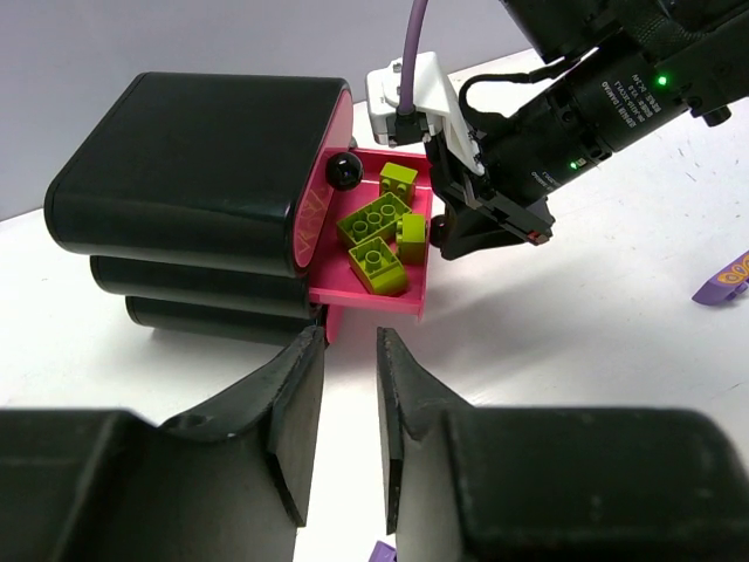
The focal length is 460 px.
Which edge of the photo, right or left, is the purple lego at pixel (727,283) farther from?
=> left
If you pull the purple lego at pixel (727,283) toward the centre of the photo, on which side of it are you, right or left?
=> left
